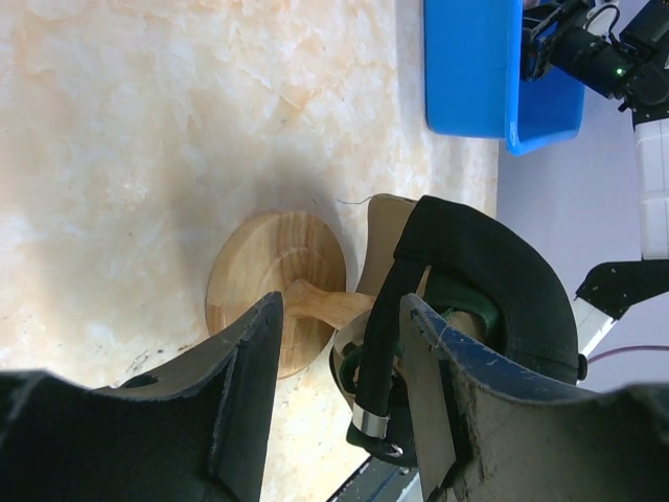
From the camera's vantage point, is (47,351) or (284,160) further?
(284,160)

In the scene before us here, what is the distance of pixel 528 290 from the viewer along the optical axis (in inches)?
8.58

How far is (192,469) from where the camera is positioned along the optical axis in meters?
0.066

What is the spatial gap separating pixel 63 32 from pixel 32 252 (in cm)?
12.6

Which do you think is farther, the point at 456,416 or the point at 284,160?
the point at 284,160

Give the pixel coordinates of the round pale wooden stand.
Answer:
[274, 288]

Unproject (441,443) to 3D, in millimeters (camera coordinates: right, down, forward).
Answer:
(22, 42, 89)

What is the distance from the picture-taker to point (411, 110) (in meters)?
0.522

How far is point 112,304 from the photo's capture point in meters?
0.269

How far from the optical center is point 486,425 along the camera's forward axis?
2.42 inches

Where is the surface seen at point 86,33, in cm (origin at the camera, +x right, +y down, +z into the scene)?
(-14.9, -12.8, 23.7)

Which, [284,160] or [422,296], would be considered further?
[284,160]

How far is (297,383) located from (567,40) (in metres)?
0.570

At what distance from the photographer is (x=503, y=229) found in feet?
0.822

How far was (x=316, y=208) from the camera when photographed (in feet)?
1.340

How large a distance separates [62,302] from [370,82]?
0.361 metres

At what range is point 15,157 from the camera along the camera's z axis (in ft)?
0.721

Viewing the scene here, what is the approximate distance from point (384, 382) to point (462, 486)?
0.125m
